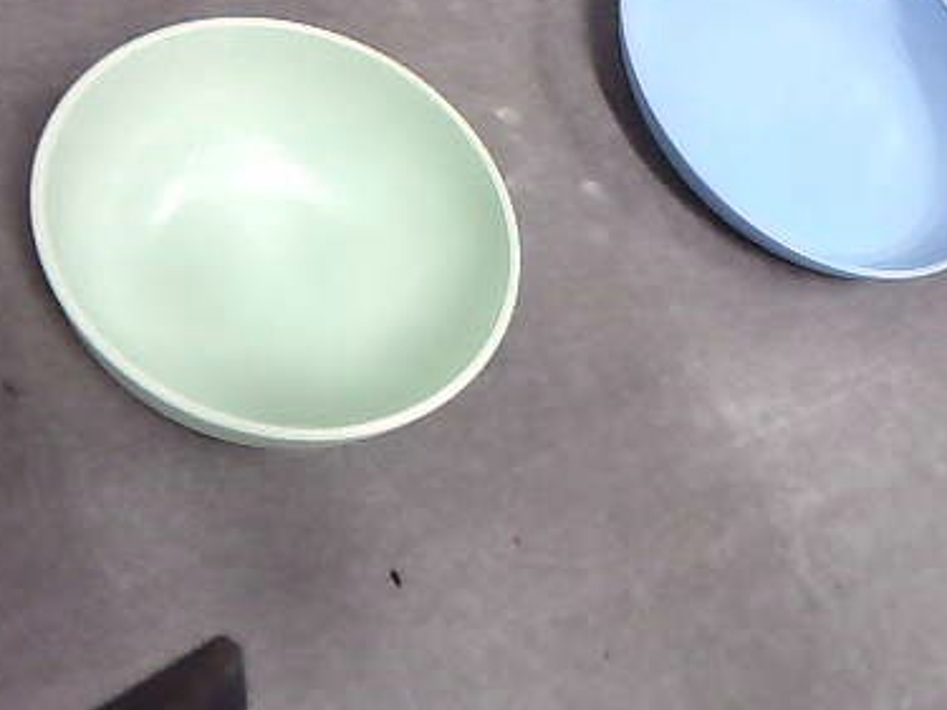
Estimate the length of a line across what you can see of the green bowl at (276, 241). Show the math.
True size ≈ 13.8 cm
Edges: (34, 231), (516, 231)
Apparent size = 516 - 34 = 482 px
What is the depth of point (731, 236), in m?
0.48
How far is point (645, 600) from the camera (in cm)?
39.4
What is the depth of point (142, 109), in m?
0.34
